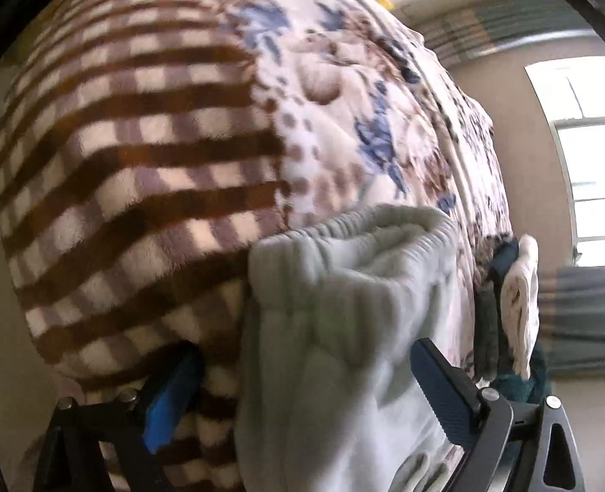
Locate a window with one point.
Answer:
(596, 157)

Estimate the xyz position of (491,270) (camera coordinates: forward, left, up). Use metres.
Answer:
(0.402, -0.371, -0.040)

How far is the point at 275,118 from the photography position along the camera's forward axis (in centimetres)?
12.9

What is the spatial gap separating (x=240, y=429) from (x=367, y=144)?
21.4 cm

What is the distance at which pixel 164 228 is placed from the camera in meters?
0.092

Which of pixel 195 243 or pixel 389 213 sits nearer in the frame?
pixel 195 243

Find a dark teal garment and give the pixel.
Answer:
(524, 387)

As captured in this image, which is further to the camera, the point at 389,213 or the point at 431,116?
the point at 431,116

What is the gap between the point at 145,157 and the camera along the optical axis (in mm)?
89

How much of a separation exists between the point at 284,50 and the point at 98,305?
187mm

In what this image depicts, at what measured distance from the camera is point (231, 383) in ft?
0.340

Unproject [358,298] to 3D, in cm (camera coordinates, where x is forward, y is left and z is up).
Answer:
(9.2, -2.1, -1.9)

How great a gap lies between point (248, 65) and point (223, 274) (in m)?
0.118

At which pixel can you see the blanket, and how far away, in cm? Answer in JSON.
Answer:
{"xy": [138, 181], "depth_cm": 8.6}

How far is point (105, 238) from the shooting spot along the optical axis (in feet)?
0.255

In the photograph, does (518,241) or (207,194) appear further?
(518,241)

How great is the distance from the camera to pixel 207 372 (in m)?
0.099

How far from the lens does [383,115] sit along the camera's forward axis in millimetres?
222

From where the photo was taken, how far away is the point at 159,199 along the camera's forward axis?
9.2 cm

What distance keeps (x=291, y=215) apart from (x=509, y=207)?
197.4 cm

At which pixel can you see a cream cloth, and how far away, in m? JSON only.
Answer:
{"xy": [519, 308], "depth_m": 0.371}
